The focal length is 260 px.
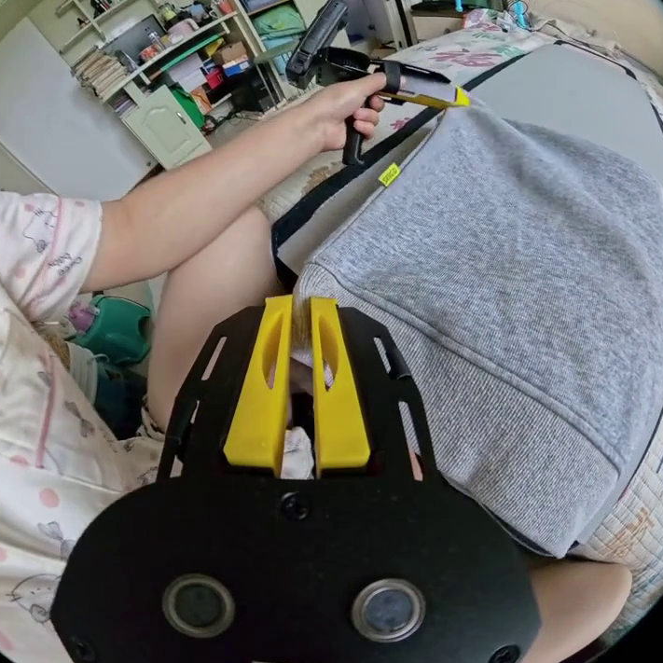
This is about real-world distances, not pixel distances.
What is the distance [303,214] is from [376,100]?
166mm

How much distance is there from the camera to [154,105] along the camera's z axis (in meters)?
1.17

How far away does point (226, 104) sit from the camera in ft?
5.93

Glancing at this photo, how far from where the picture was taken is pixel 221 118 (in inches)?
74.96

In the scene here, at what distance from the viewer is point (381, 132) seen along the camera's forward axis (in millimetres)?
321

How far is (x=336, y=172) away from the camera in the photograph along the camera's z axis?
300mm

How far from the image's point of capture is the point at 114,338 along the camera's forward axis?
904 mm

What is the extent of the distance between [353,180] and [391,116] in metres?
0.19

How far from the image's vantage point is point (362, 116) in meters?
0.23

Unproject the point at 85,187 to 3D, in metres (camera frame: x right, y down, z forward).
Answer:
(-2.360, -1.356, 1.552)

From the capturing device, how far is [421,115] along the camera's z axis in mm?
310

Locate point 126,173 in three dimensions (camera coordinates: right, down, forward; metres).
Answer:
(-2.007, -1.540, 1.771)

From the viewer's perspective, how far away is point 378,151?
11.67 inches

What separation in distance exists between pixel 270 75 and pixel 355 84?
226.0 cm

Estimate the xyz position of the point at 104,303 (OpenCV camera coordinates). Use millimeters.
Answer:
(-997, -104, 879)
